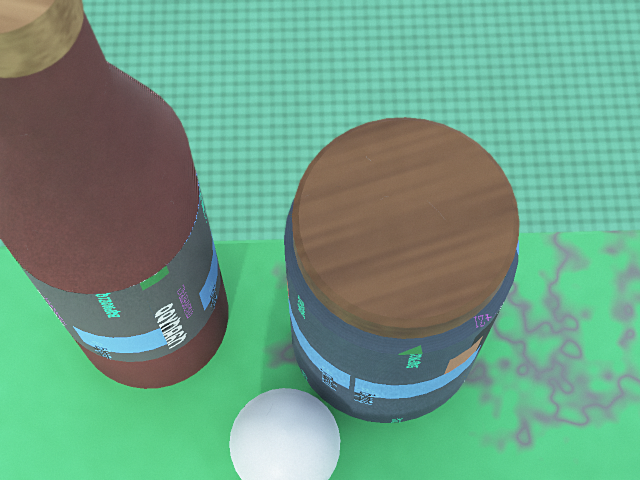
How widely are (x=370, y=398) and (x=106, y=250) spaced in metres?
0.12

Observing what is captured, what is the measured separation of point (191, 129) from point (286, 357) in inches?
37.19

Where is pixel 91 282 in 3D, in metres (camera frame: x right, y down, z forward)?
(-0.064, 0.012, 0.314)

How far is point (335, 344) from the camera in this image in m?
0.34

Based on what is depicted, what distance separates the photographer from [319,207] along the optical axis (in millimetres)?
325

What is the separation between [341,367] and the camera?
363 millimetres

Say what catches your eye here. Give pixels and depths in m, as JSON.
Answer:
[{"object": "jar", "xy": [397, 265], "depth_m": 0.319}]

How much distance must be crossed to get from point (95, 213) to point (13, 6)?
0.250ft

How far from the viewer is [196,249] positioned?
344mm

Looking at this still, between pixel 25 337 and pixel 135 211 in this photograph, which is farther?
pixel 25 337

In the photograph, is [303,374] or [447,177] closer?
[447,177]

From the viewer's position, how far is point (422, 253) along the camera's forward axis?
1.050 ft

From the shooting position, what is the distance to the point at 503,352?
436 millimetres

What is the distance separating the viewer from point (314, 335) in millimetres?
354

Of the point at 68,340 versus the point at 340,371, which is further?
the point at 68,340

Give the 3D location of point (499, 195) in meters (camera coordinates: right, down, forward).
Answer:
(0.052, -0.013, 0.327)

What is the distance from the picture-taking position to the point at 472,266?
0.32 metres

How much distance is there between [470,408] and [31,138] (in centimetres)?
22.5
